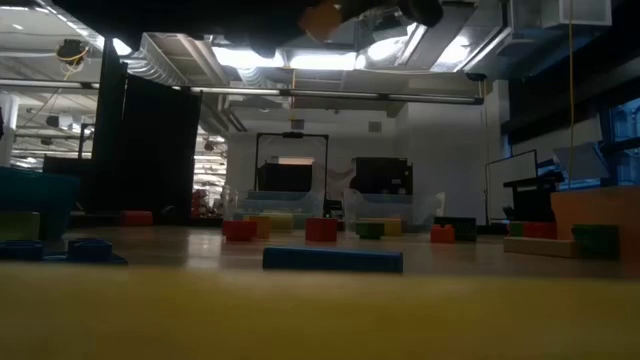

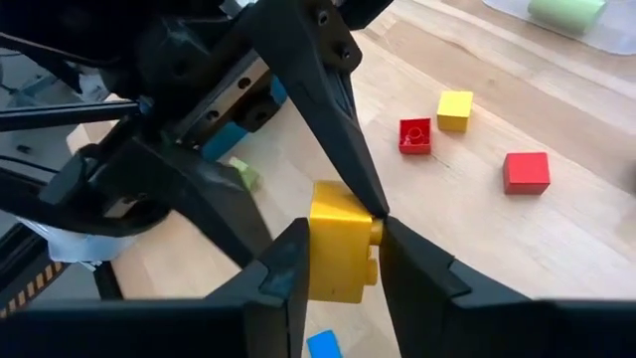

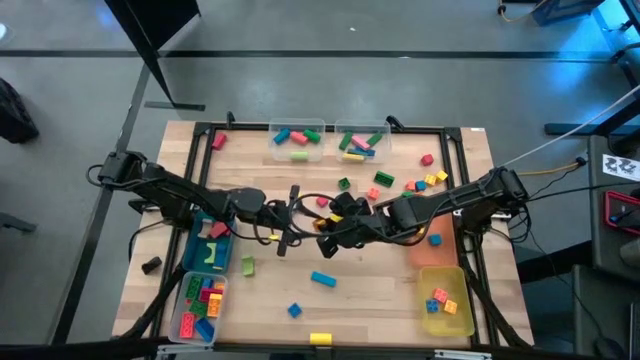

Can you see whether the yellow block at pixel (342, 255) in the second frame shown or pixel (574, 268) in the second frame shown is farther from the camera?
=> That would be pixel (574, 268) in the second frame shown.
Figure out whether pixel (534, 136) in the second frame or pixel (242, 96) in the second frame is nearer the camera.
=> Pretty sure it's pixel (242, 96) in the second frame.
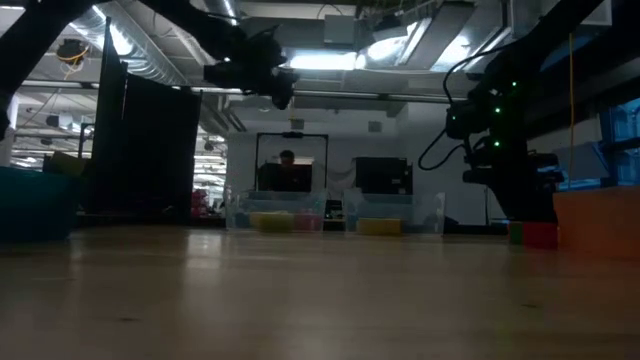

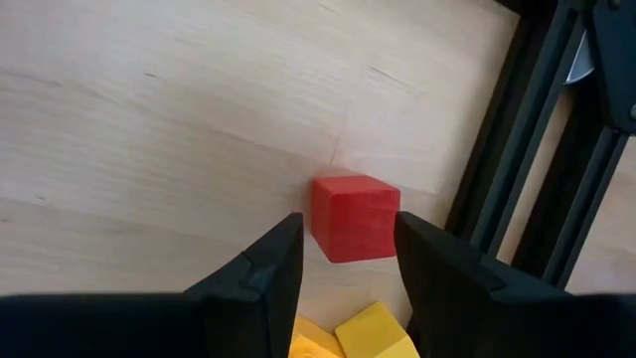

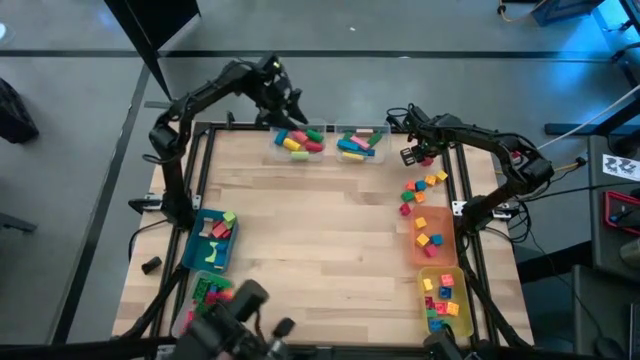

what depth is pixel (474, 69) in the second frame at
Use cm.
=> 36.2 cm, roughly.
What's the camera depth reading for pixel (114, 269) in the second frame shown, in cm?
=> Pixel (114, 269) in the second frame shown sits about 44.7 cm away.
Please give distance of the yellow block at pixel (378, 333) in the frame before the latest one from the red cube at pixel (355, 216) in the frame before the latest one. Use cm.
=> I'd say 6.9 cm.
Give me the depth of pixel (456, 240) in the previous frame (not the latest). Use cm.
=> Maybe 8.3 cm.
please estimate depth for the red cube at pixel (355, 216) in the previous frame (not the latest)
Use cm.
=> Depth: 12.6 cm.
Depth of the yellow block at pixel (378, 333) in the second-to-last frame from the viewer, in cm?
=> Around 15.6 cm.
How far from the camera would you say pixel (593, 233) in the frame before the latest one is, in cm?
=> 19.9 cm, roughly.
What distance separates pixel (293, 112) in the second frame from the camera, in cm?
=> That's 43.2 cm.
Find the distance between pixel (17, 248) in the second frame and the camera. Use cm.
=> It's about 51.1 cm away.
